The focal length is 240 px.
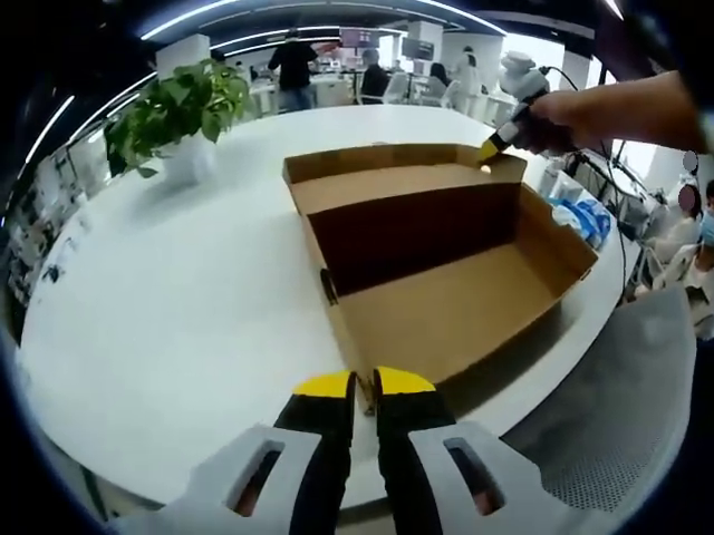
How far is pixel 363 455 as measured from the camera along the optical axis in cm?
14.5

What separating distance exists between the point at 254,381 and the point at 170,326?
0.143m

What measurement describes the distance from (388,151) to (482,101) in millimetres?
4151

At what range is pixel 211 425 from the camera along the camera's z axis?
0.476ft

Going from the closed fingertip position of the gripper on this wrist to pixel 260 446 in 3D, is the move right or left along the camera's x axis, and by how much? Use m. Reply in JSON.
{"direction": "left", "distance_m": 0.030}

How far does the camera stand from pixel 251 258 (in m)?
0.282

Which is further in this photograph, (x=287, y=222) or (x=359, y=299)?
(x=287, y=222)

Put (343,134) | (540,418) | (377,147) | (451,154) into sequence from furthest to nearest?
(343,134) → (451,154) → (377,147) → (540,418)

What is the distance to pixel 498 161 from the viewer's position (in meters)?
0.299

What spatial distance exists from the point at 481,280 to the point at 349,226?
170 millimetres

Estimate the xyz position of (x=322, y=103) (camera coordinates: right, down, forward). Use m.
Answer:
(-0.550, -2.087, 2.464)

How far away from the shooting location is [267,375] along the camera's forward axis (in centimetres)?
18.8

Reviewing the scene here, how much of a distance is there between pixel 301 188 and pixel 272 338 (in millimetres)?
183

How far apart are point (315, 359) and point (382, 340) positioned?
65mm

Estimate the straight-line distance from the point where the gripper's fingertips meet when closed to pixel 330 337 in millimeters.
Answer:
100

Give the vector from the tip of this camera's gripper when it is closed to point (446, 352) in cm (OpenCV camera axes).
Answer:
(7.9, 3.1, 7.7)

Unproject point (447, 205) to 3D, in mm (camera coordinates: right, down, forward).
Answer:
(90, -66, 242)

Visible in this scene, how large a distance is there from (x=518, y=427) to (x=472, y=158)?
15.28 inches

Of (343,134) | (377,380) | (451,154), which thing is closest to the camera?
(377,380)

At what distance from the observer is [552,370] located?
0.597 ft

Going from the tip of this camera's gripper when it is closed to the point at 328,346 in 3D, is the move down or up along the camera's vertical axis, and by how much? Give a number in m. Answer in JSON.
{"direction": "down", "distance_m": 0.025}

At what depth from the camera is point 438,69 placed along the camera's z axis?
2368mm

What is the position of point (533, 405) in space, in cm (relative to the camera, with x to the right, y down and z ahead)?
(17.0, 14.1, 16.1)

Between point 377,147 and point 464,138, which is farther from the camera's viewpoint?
point 464,138

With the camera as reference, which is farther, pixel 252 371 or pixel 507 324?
pixel 507 324

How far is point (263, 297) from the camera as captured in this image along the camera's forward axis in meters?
0.244

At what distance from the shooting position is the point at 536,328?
22.0cm
